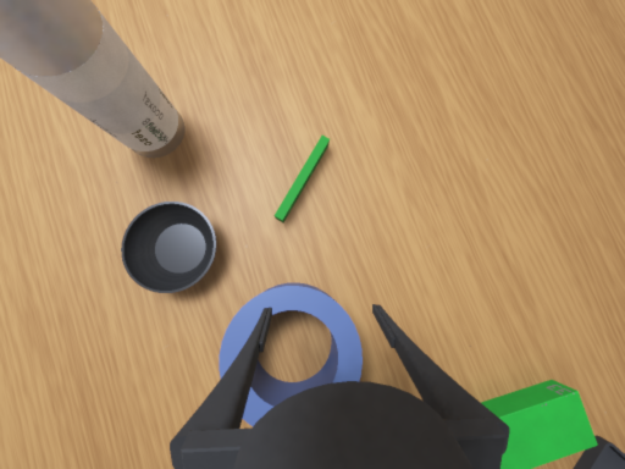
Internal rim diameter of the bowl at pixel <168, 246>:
80 mm
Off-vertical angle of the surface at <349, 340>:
90 degrees
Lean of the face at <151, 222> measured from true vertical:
37 degrees
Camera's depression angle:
82 degrees
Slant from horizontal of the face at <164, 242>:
1 degree
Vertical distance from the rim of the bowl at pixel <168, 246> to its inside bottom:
22 mm
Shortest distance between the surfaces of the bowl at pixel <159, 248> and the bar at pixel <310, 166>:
58 mm
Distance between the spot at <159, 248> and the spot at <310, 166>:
173 mm
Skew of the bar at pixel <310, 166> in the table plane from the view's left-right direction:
61 degrees
